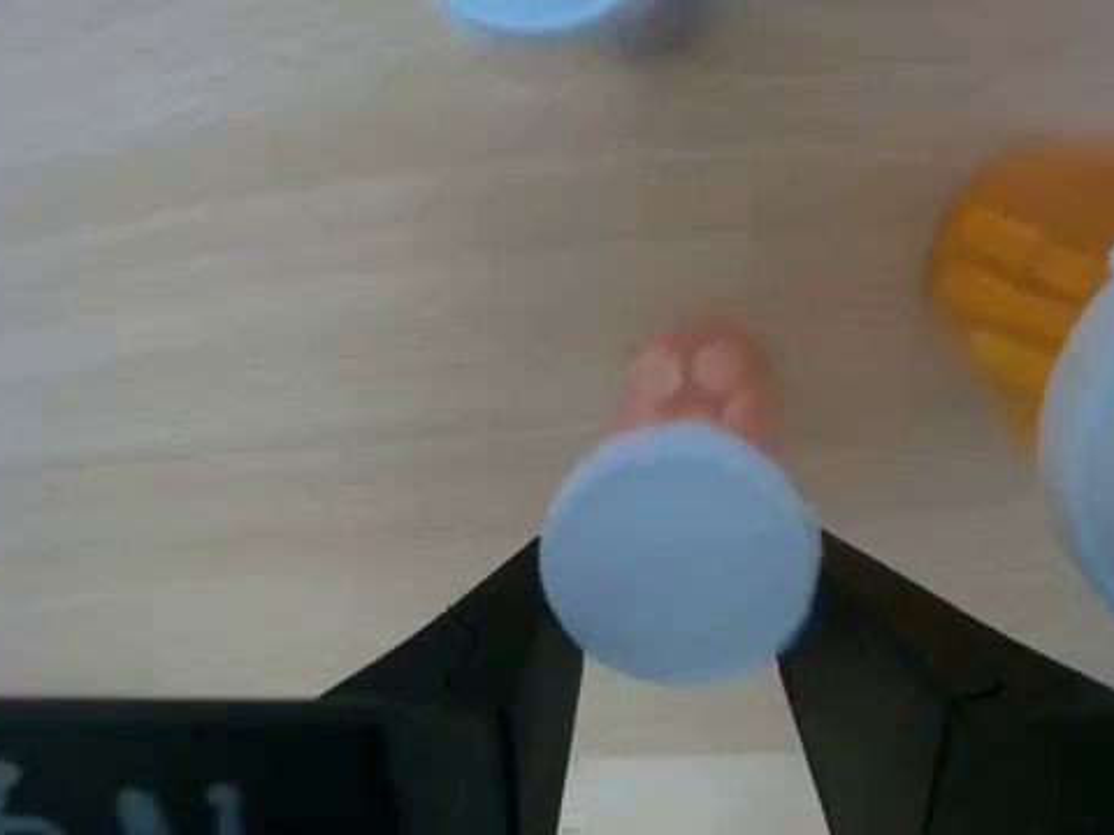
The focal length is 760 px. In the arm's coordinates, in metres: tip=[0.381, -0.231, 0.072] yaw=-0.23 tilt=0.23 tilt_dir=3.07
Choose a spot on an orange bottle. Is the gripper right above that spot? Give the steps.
Orange bottle: pixel (1040, 219)
Spot straight below the gripper: (694, 437)
Offset right in the picture ≈ 0.047 m
Offset up in the picture ≈ 0.045 m
Picture right, in the arm's axes = (cos(yaw), sin(yaw)) = (cos(-0.23), sin(-0.23)) = (0.974, -0.228)
Picture up, in the arm's axes = (-sin(yaw), cos(yaw)) = (0.228, 0.974)
Move = offset right · picture right + offset up · picture up = 0.047 · (0.974, -0.228) + 0.045 · (0.228, 0.974) = (0.056, 0.033) m
Target = tip + move = (0.381, -0.231) + (0.056, 0.033) = (0.437, -0.198) m
Length of the move = √(0.056² + 0.033²) = 0.065 m
Lined up (within 0.02 m)? 0.065 ≥ 0.02, so no
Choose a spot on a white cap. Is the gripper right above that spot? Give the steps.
White cap: pixel (678, 532)
Spot straight below the gripper: (694, 437)
Offset right in the picture ≈ 0.004 m
Offset up in the picture ≈ 0.022 m (measured in the arm's xy plane; from this camera angle, the point appears below the landing spot)
Picture right, in the arm's axes = (cos(yaw), sin(yaw)) = (cos(-0.23), sin(-0.23)) = (0.974, -0.228)
Picture up, in the arm's axes = (-sin(yaw), cos(yaw)) = (0.228, 0.974)
Move = offset right · picture right + offset up · picture up = 0.004 · (0.974, -0.228) + 0.022 · (0.228, 0.974) = (0.009, 0.021) m
Target = tip + move = (0.381, -0.231) + (0.009, 0.021) = (0.390, -0.210) m
Length of the move = √(0.009² + 0.021²) = 0.023 m
Lined up (within 0.02 m)? 0.023 ≥ 0.02, so no
